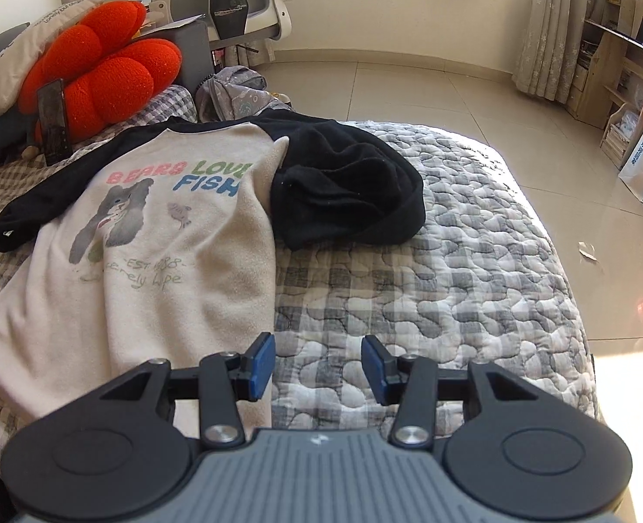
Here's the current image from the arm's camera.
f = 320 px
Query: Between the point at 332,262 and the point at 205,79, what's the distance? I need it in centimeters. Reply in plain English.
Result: As the crow flies, the point at 332,262 to the point at 205,79 is 81.0 cm.
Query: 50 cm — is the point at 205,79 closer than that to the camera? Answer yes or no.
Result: No
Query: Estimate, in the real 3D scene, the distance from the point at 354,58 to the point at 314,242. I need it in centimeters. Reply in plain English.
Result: The Euclidean distance from the point at 354,58 to the point at 314,242 measures 212.6 cm.
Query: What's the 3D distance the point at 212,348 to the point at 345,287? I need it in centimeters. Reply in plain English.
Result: The direct distance between the point at 212,348 and the point at 345,287 works out to 9.9 cm.
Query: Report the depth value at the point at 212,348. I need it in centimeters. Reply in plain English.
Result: From the lens, the point at 212,348 is about 18.8 cm away.
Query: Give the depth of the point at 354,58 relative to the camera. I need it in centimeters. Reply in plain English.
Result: The camera sees the point at 354,58 at a depth of 188.0 cm.
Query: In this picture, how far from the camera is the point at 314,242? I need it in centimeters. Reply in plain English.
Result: The camera's distance to the point at 314,242 comes out to 25.7 cm.
